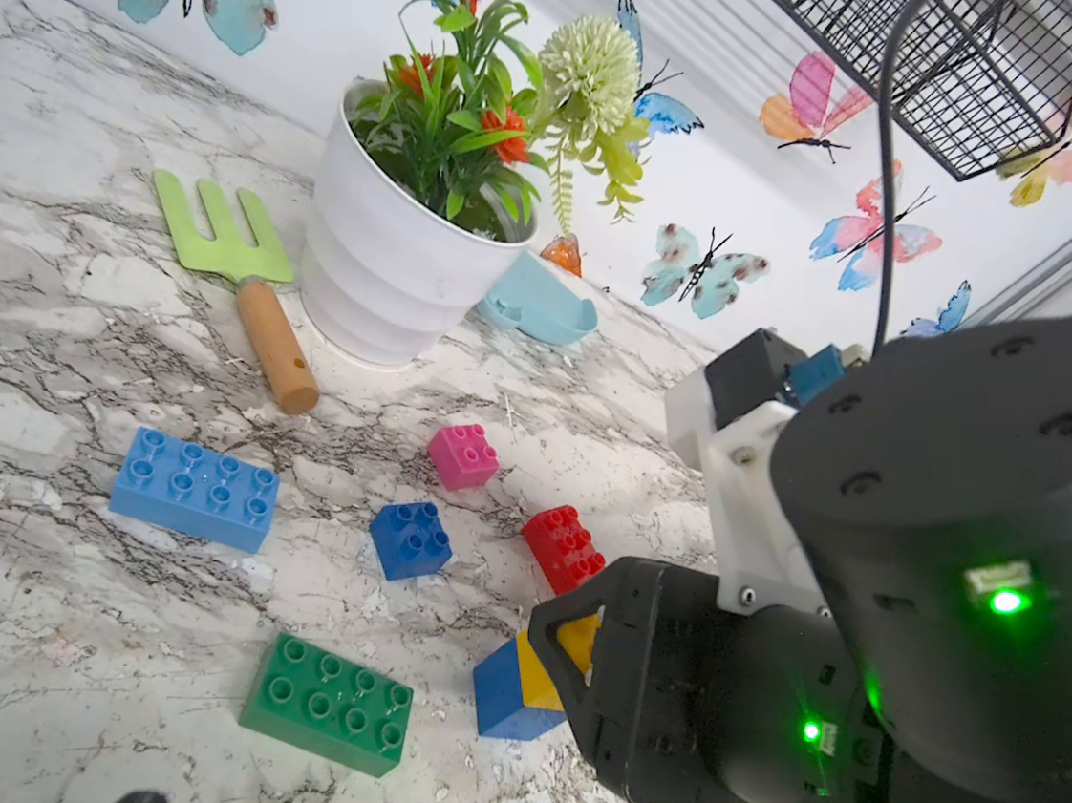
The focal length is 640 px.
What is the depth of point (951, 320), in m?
0.830
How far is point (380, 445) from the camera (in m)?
0.381
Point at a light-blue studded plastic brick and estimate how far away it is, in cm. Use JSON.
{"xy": [191, 489], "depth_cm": 27.3}
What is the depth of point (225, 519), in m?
0.281
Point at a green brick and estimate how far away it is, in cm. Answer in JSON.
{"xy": [325, 704], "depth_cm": 25.4}
